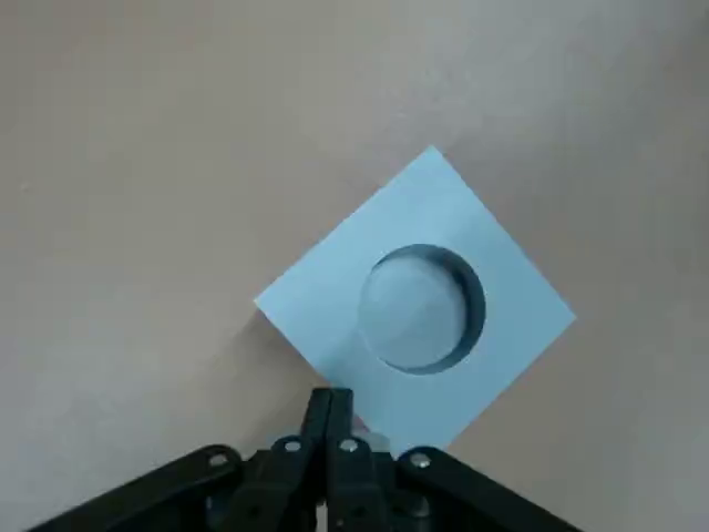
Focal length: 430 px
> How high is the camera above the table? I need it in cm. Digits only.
24.1
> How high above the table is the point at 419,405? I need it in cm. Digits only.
8.3
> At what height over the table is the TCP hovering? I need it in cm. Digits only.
8.5
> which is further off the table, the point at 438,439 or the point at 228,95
point at 438,439
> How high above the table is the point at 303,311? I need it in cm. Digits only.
8.3
